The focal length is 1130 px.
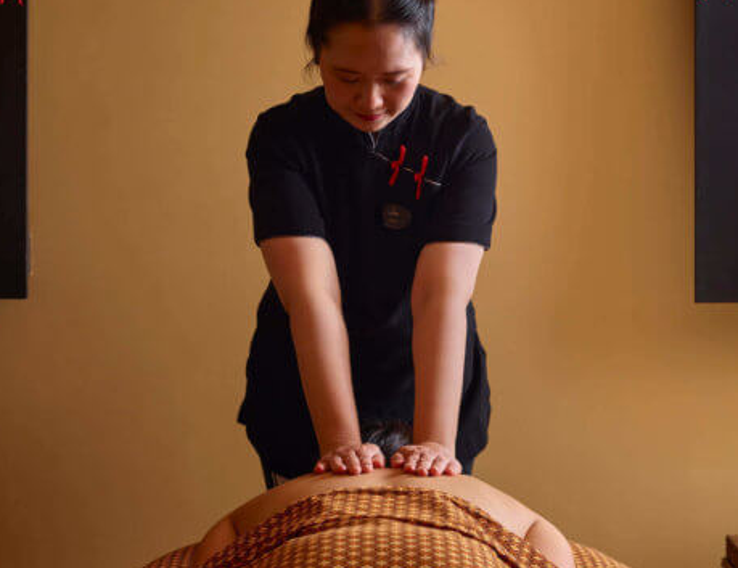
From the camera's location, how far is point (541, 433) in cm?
256

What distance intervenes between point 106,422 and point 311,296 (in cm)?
99

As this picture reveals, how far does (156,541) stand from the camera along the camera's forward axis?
101 inches

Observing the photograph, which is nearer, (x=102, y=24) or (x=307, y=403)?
(x=307, y=403)

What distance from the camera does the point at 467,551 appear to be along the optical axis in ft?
3.95

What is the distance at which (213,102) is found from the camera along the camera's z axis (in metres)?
2.49

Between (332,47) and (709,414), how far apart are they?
1394 mm

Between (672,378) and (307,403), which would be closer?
(307,403)

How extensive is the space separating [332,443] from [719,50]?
4.22ft

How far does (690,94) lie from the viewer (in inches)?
99.1

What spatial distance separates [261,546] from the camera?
4.30 ft

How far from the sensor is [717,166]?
2396 mm

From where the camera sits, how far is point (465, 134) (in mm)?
1844

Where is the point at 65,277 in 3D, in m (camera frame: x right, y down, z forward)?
(-0.68, -0.01, 2.52)

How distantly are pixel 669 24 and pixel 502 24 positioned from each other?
0.38 metres

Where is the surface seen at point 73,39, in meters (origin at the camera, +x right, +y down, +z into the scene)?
(-0.66, -0.54, 2.48)

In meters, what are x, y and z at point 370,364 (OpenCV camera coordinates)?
(0.00, 0.14, 1.94)

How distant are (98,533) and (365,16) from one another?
1.47 metres

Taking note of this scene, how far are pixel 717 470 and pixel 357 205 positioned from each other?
3.99 ft

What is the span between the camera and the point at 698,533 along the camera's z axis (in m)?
2.59

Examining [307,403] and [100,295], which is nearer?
[307,403]
